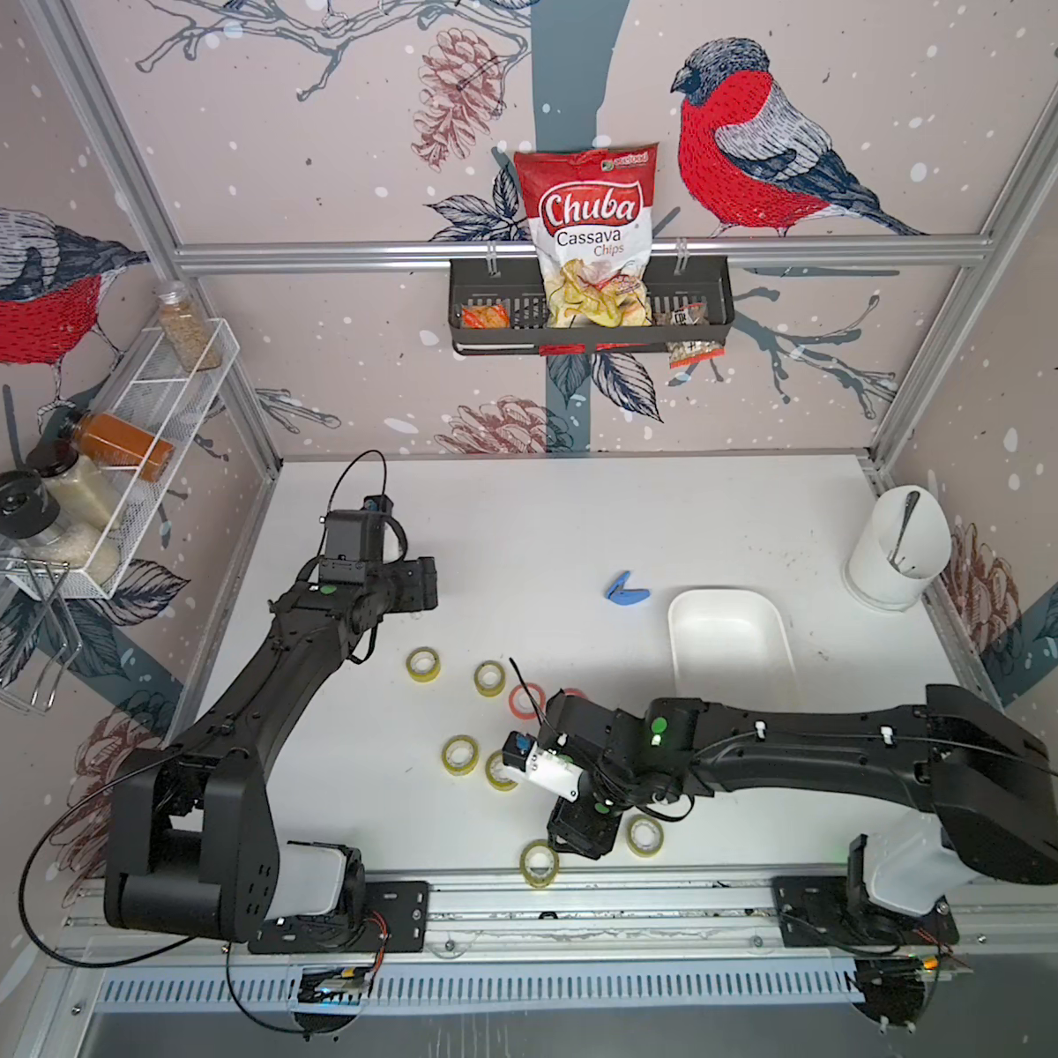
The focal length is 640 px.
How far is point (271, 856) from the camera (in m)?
0.46
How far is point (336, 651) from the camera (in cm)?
58.9
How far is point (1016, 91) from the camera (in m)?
0.81
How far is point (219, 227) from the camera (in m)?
0.92
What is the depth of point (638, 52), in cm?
78.5
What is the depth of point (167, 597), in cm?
95.6
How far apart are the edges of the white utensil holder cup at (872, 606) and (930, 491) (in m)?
0.19
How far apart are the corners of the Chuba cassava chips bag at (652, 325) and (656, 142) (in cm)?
22.5
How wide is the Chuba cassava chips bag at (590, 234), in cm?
16.3
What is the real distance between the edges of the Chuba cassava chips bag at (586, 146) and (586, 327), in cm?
22.0
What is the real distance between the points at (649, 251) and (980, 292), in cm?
53.7
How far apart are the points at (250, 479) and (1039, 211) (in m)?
1.33
